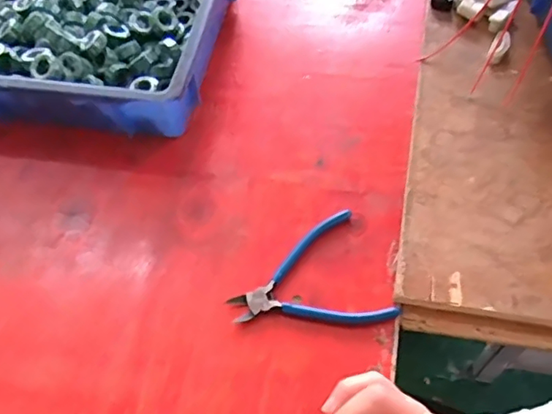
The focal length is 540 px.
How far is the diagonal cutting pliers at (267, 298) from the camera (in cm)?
50.3
